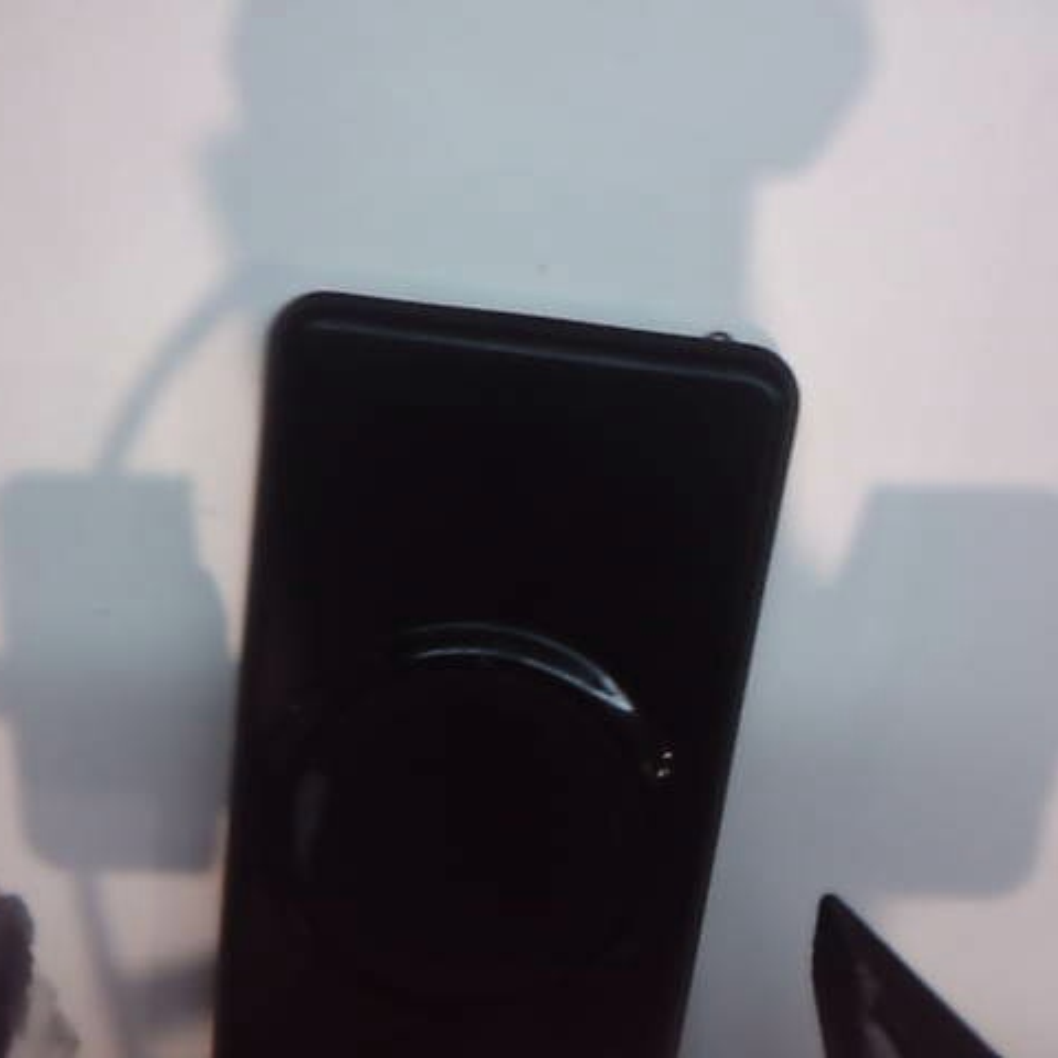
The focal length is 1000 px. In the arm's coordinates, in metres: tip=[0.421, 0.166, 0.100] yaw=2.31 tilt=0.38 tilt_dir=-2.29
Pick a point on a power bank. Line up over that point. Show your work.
Power bank: pixel (499, 706)
Where the gripper would land: (464, 748)
Gap right in the picture ≈ 0.005 m
Gap up in the picture ≈ 0.007 m
Picture right, in the arm's axes = (cos(yaw), sin(yaw)) = (cos(2.31), sin(2.31)) = (-0.674, 0.739)
Picture up, in the arm's axes = (-sin(yaw), cos(yaw)) = (-0.739, -0.674)
Move = gap right × picture right + gap up × picture up = 0.005 × (-0.674, 0.739) + 0.007 × (-0.739, -0.674) = (-0.009, -0.001) m
Goal = tip + move = (0.421, 0.166) + (-0.009, -0.001) = (0.412, 0.165) m
Distance to move = √((-0.009)² + (-0.001)²) = 0.009 m
Lined up before the move (within 0.02 m)? 0.009 < 0.02, so yes
